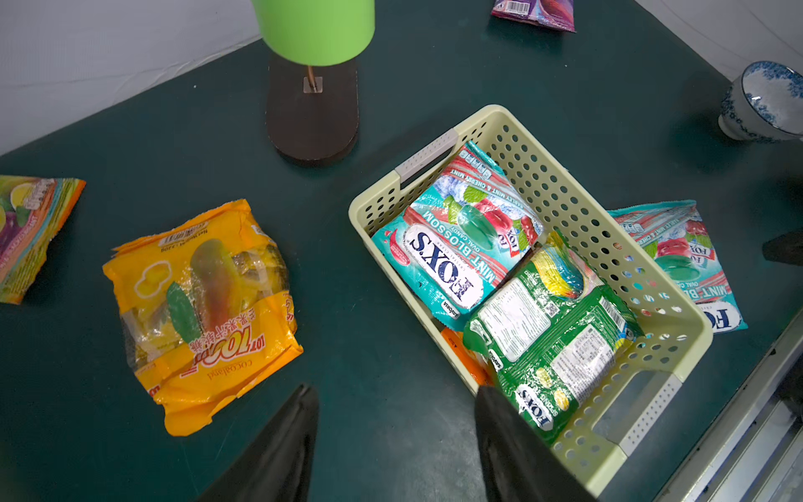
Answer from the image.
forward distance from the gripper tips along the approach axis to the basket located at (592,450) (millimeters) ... 71
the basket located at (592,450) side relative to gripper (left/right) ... right
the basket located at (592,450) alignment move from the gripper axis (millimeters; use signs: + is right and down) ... [160, 158]
